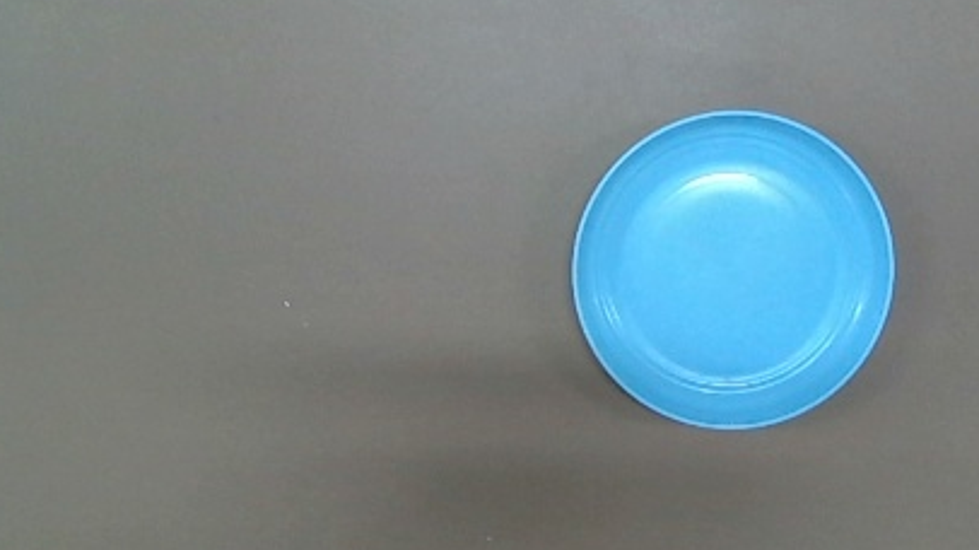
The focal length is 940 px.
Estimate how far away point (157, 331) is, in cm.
60.3
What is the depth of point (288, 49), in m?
0.587
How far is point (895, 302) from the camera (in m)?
0.600
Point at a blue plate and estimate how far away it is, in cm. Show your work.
Location: (736, 249)
Endpoints: (575, 270), (893, 270)
Span in pixels = 893 - 575 = 318 px
True span: about 19.5 cm
Depth = focal length * true span / span in pixels = 940 * 19.5 / 318 = 57.6 cm
